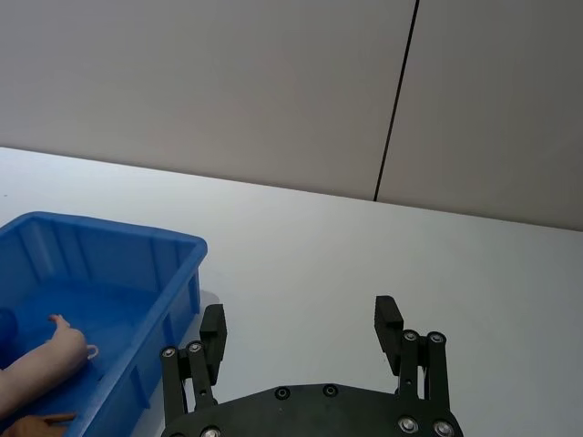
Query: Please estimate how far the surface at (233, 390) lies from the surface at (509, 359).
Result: My estimate is 24.1 centimeters.
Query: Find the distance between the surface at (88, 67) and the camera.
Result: It's about 51.8 centimeters away.
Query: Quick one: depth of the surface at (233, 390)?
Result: It's roughly 27.6 centimeters from the lens.
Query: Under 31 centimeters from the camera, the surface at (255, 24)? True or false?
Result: false
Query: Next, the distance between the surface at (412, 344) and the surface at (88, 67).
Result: They're about 57.6 centimeters apart.
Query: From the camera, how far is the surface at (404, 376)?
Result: Roughly 13.4 centimeters.
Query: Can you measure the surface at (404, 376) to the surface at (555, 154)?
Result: About 47.0 centimeters.
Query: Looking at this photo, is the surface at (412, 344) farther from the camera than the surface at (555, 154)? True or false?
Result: false
